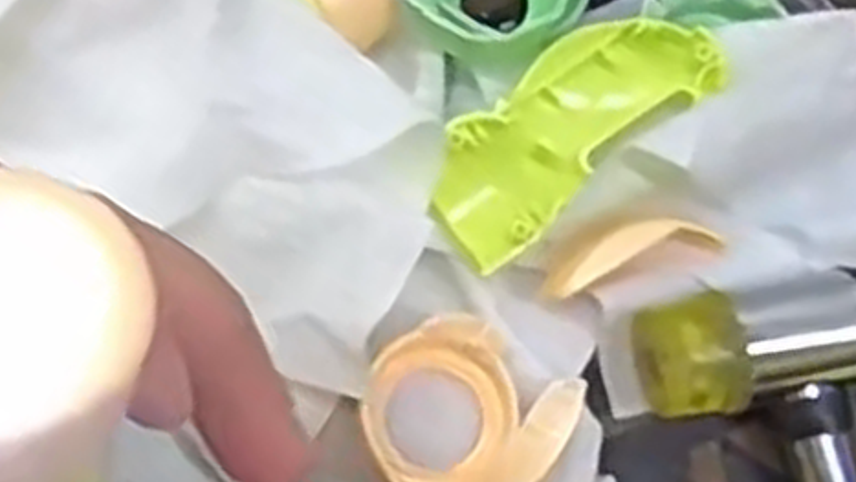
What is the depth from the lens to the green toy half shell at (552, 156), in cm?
28.6
